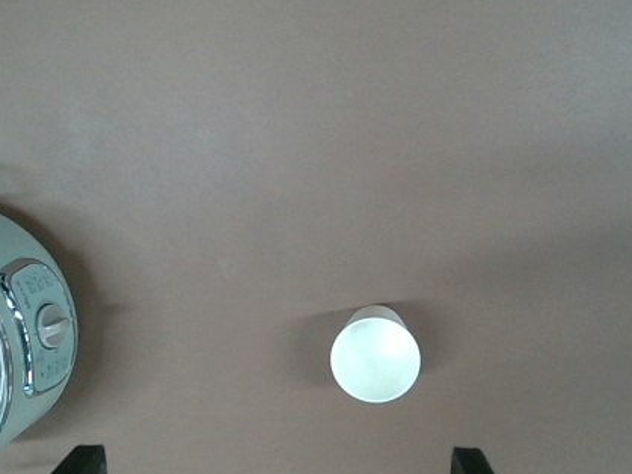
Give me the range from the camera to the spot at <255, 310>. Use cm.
58.8 cm.
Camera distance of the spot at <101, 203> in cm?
58.3 cm.
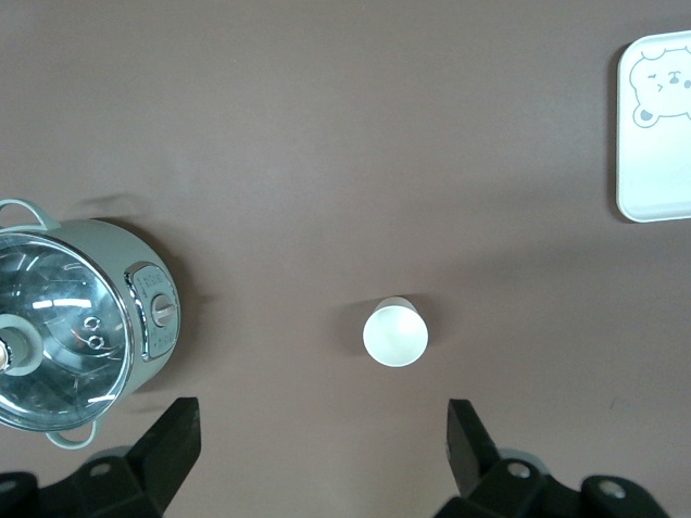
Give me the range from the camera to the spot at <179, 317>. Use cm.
57.5 cm.
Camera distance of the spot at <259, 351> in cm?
60.9 cm.
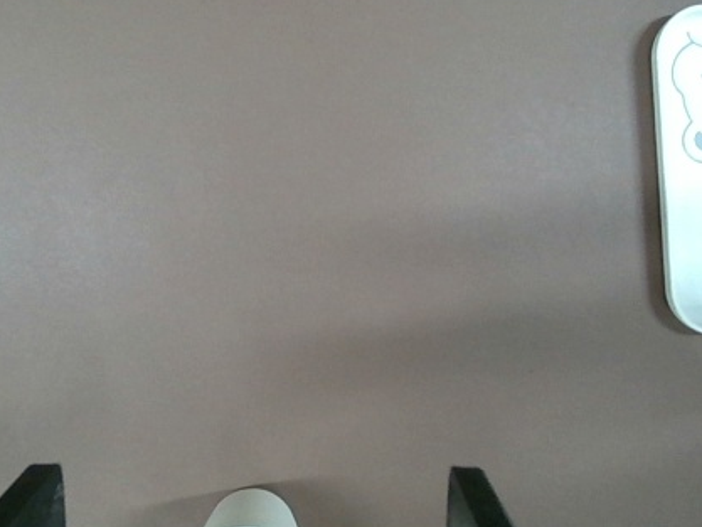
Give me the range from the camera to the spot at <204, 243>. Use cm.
41.8 cm.
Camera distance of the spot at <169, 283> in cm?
41.6 cm.
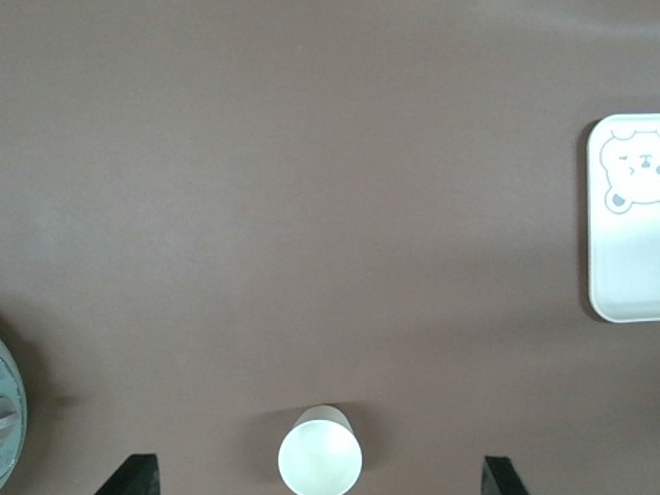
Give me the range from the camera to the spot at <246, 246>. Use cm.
57.5 cm.
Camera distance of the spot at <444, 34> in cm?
57.8 cm.
